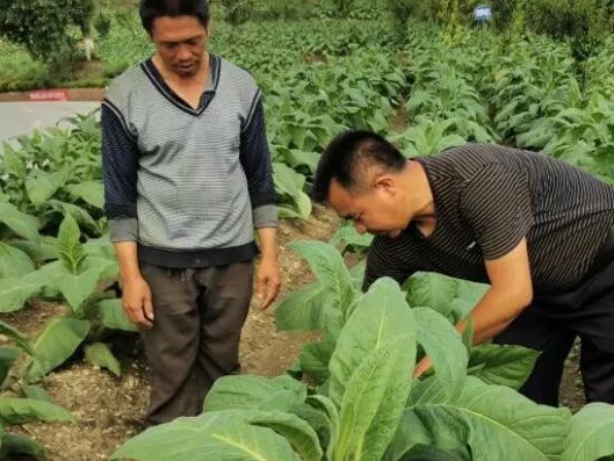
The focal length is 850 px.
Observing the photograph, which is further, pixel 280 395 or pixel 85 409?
pixel 85 409

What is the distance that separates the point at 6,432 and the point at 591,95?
807cm

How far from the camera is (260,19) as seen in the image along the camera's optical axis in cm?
5138

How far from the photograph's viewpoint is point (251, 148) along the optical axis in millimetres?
3717

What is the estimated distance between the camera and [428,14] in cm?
2959

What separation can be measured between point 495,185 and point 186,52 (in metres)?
1.36

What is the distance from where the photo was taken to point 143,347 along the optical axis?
508cm

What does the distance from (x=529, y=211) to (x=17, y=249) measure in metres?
3.89

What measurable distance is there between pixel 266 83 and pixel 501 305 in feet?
38.5

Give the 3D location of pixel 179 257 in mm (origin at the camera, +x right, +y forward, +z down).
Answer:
(-512, 3594, 111)

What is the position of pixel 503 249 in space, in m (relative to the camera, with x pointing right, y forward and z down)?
(0.61, 2.61, 0.06)

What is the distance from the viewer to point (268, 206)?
3.83 meters

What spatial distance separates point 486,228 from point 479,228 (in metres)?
0.03

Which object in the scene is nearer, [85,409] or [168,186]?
[168,186]

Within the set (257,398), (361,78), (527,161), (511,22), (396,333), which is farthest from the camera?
(511,22)

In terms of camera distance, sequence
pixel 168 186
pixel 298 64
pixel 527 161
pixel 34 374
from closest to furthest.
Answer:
pixel 527 161 → pixel 168 186 → pixel 34 374 → pixel 298 64

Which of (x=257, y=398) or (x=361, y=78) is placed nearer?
(x=257, y=398)

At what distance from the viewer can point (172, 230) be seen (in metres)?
3.56

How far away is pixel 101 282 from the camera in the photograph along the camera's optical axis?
5.40 metres

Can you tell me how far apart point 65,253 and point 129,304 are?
1.30m

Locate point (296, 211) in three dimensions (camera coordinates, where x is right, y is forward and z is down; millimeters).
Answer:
(-78, 7355, -156)

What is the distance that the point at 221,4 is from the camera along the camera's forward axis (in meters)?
44.9

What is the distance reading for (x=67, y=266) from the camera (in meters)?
4.82
